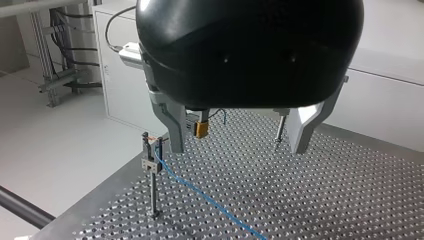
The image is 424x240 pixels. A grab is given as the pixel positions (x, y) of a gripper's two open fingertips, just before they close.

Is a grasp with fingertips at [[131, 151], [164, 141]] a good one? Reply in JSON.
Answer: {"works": true}

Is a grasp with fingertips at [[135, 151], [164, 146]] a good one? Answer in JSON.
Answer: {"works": true}

